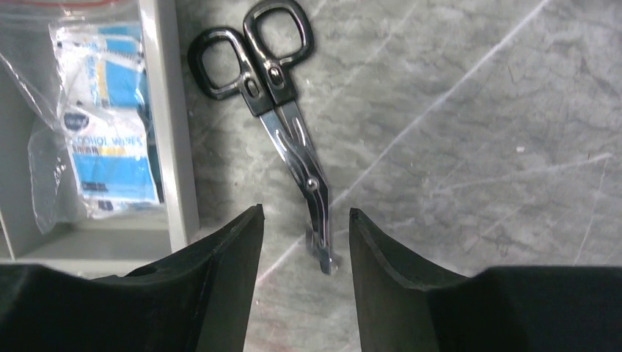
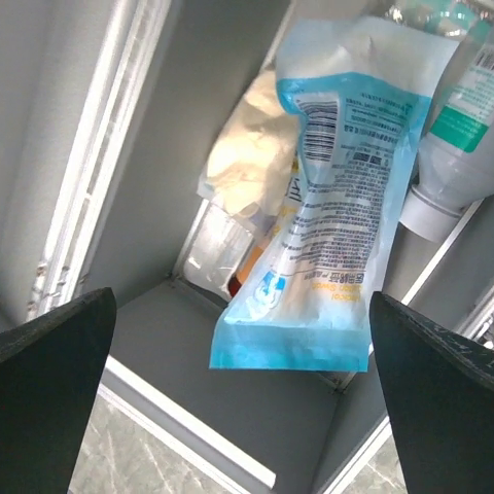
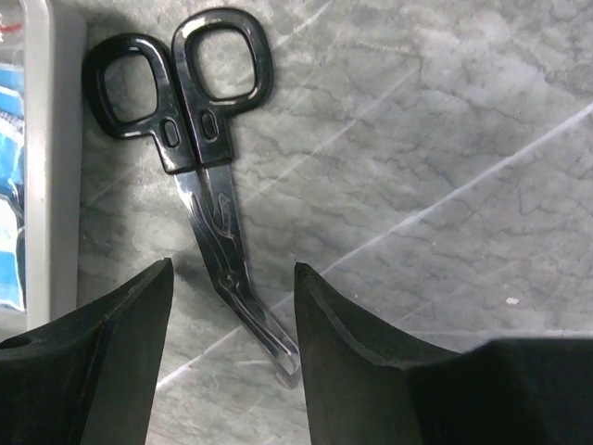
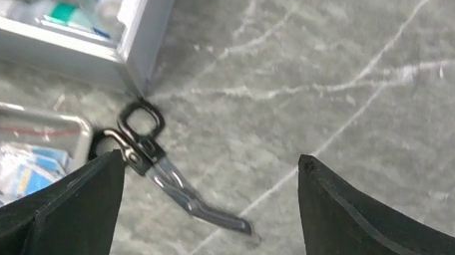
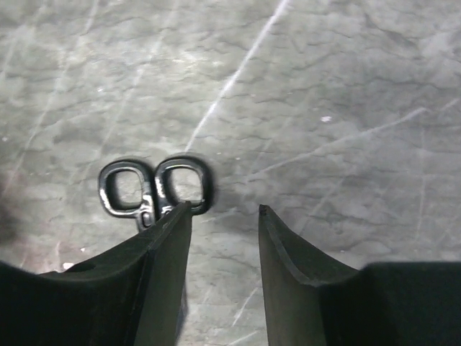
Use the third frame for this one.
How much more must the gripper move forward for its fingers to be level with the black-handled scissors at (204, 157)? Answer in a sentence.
The axial distance from the jaws to the black-handled scissors at (204, 157) is 2.3cm.
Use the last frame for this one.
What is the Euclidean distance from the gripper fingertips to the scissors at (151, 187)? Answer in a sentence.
The gap between the jaw tips and the scissors at (151, 187) is about 4.7cm.
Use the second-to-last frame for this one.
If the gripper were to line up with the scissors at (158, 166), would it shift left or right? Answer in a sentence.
To grasp the scissors at (158, 166), the jaws have to slide left.
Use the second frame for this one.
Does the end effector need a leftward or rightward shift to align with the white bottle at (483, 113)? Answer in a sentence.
Compared with the jaws, the white bottle at (483, 113) is off to the right.
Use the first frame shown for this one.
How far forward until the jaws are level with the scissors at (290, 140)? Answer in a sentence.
Projected onto the approach axis, the distance from the fingertips to the scissors at (290, 140) comes to 4.1cm.
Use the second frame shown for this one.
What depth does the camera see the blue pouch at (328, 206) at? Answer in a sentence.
The distance from the camera to the blue pouch at (328, 206) is 21.1cm.
